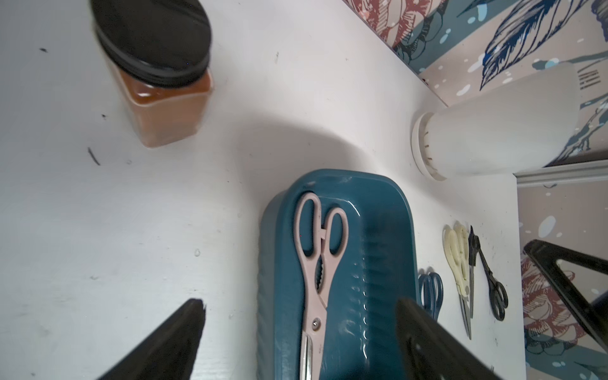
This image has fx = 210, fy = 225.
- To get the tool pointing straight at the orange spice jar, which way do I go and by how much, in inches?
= left by 2.3, then up by 3.9
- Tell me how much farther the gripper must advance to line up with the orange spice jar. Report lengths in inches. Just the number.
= 1.6
